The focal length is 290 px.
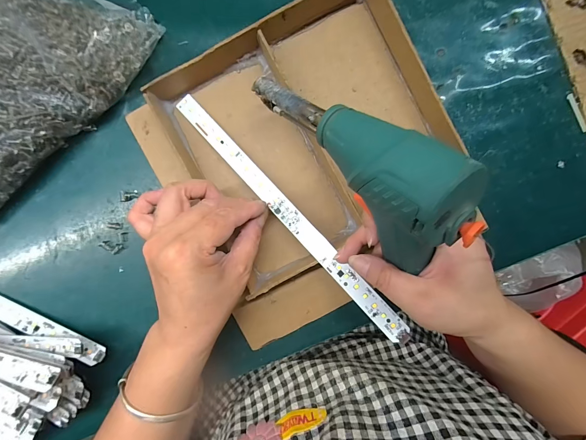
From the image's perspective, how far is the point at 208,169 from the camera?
0.282 metres

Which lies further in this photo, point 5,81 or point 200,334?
point 5,81

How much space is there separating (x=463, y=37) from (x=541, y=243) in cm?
21.1

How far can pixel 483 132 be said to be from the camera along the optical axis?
0.281 m

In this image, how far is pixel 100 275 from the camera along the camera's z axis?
285 millimetres

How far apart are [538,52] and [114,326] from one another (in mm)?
482

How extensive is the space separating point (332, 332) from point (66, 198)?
11.51 inches

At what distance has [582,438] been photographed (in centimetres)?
24.0

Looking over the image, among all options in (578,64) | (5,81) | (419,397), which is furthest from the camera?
(578,64)

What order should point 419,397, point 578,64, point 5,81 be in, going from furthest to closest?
point 578,64 → point 5,81 → point 419,397

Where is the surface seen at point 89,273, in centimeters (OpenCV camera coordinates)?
(-19.9, 5.2, 28.7)

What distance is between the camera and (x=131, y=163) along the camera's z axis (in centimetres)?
28.9

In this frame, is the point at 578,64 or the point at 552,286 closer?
the point at 578,64

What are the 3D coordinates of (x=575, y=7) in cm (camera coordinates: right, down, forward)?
(26.2, -19.6, 27.2)

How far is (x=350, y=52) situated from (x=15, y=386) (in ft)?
1.292

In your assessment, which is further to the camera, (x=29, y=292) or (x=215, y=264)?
(x=29, y=292)

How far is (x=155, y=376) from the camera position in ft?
0.724

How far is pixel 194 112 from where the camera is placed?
0.279m

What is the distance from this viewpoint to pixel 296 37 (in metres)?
0.278

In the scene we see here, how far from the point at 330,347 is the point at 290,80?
26.5 centimetres

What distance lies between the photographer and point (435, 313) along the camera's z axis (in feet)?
0.623

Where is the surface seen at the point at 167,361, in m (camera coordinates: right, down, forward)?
(-0.093, 0.105, 0.218)

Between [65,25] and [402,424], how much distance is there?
0.415 metres
